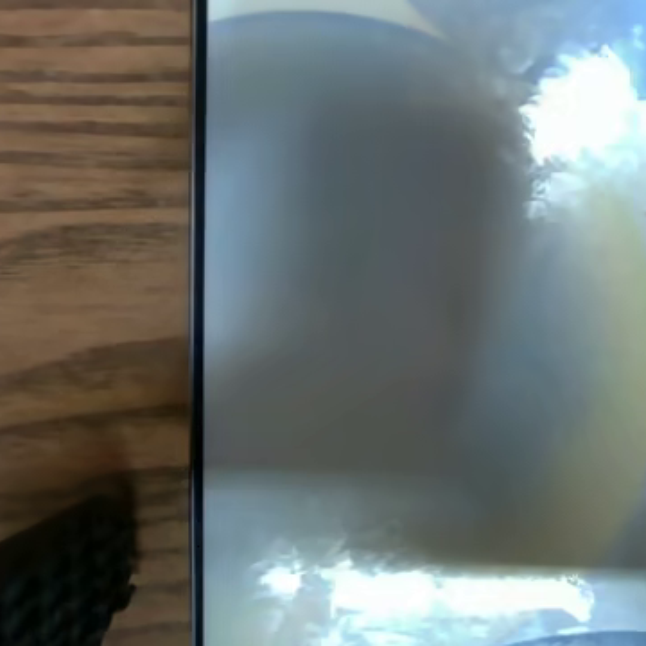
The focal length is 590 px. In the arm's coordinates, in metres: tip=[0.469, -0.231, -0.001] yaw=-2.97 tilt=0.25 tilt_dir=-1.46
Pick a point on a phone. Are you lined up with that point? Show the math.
Phone: at (481, 162)
Spot straight below the gripper: (403, 527)
Gap right in the image ≈ 0.011 m
Gap up in the image ≈ 0.058 m
Image right, in the arm's axes = (cos(yaw), sin(yaw)) = (cos(-2.97), sin(-2.97)) = (-0.985, -0.171)
Image up, in the arm's axes = (-sin(yaw), cos(yaw)) = (0.171, -0.985)
Move = gap right × image right + gap up × image up = 0.011 × (-0.985, -0.171) + 0.058 × (0.171, -0.985) = (-0.001, -0.059) m
Target = tip + move = (0.469, -0.231) + (-0.001, -0.059) = (0.468, -0.290) m
Length of the move = √((-0.001)² + (-0.059)²) = 0.059 m
Lined up (within 0.02 m)? 0.059 ≥ 0.02, so no
